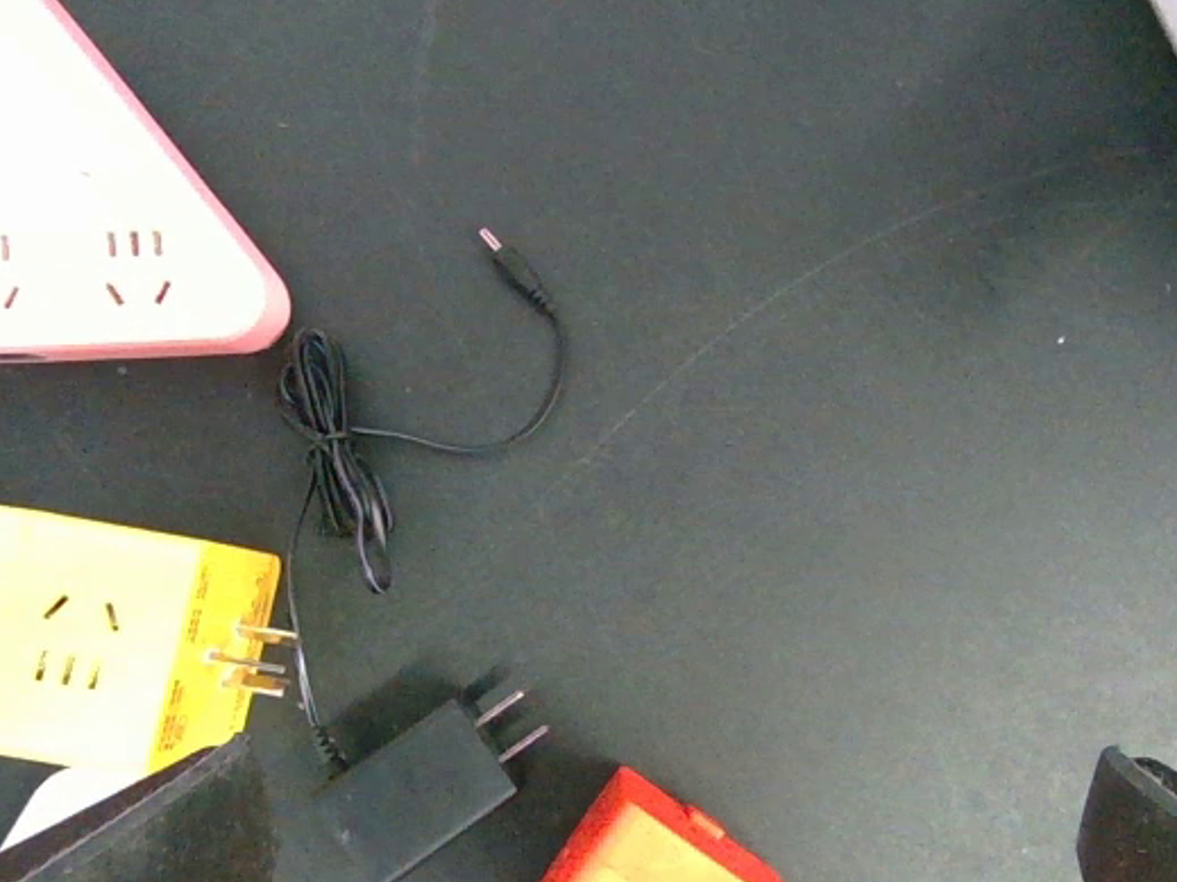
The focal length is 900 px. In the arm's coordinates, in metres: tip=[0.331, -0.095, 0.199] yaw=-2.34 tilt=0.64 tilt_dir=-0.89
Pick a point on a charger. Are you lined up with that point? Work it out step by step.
Charger: at (407, 796)
Spot straight below the gripper: (630, 711)
Gap right in the image ≈ -0.063 m
Gap up in the image ≈ -0.022 m
Image right, in the arm's axes = (cos(yaw), sin(yaw)) = (cos(-2.34), sin(-2.34)) = (-0.696, -0.718)
Image up, in the arm's axes = (-sin(yaw), cos(yaw)) = (0.718, -0.696)
Move = gap right * image right + gap up * image up = -0.063 * (-0.696, -0.718) + (-0.022) * (0.718, -0.696) = (0.028, 0.061) m
New position = tip + move = (0.331, -0.095) + (0.028, 0.061) = (0.359, -0.034) m
Distance to move = sqrt(0.028^2 + 0.061^2) = 0.067 m
Lined up (within 0.02 m)? 0.067 >= 0.02, so no
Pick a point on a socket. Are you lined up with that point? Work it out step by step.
Socket: at (89, 241)
Spot straight below the gripper: (630, 711)
Gap right in the image ≈ -0.159 m
Gap up in the image ≈ 0.133 m
Image right, in the arm's axes = (cos(yaw), sin(yaw)) = (cos(-2.34), sin(-2.34)) = (-0.696, -0.718)
Image up, in the arm's axes = (-sin(yaw), cos(yaw)) = (0.718, -0.696)
Move = gap right * image right + gap up * image up = -0.159 * (-0.696, -0.718) + 0.133 * (0.718, -0.696) = (0.206, 0.022) m
New position = tip + move = (0.331, -0.095) + (0.206, 0.022) = (0.537, -0.073) m
Distance to move = sqrt(0.206^2 + 0.022^2) = 0.207 m
Lined up (within 0.02 m)? 0.207 >= 0.02, so no
